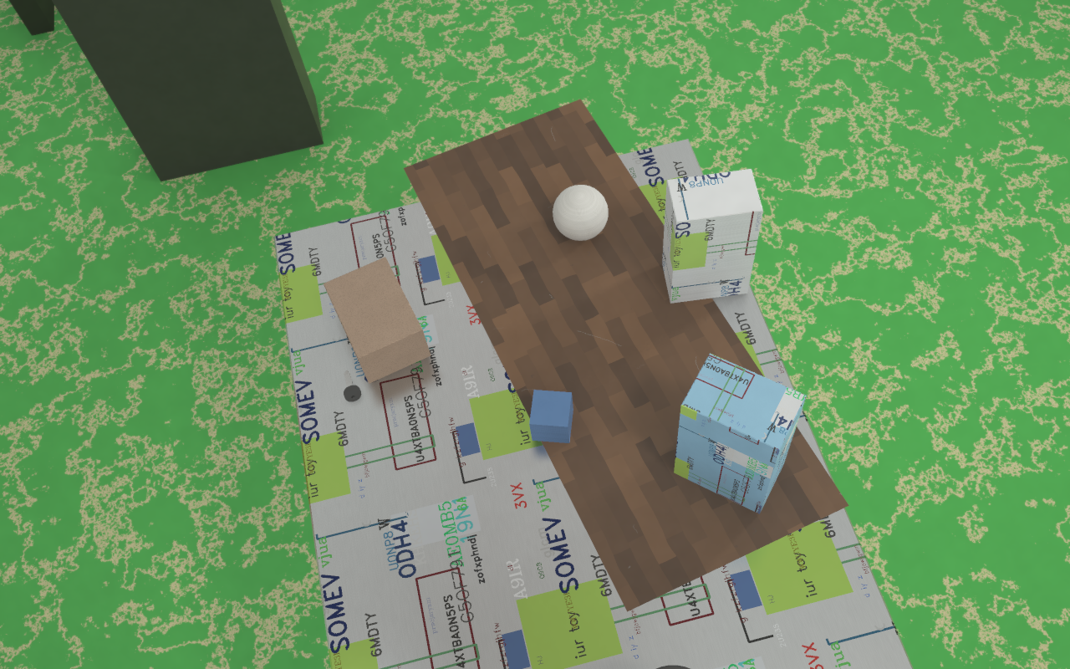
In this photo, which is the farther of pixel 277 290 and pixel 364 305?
pixel 277 290

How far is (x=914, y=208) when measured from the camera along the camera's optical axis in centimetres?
222.3

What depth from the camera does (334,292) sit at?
46.13 inches

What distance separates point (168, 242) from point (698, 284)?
1.543 m

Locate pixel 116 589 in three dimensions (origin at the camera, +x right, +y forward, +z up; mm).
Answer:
(-777, 1914, -474)

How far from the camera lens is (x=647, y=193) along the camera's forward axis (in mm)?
1286

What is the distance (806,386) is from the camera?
2.024 meters

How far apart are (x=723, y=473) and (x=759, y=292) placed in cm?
117.2

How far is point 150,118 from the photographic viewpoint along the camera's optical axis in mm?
2249

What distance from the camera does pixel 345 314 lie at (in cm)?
115.6

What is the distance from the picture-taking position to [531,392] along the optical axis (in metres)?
1.154

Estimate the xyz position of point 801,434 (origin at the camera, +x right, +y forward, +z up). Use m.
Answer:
(0.285, 1.105, -0.107)

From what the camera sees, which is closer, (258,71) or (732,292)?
(732,292)

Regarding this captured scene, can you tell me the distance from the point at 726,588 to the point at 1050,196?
159.7cm

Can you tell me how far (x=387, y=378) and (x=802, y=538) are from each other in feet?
1.592

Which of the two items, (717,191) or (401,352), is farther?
(401,352)

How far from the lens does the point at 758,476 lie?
99.1cm
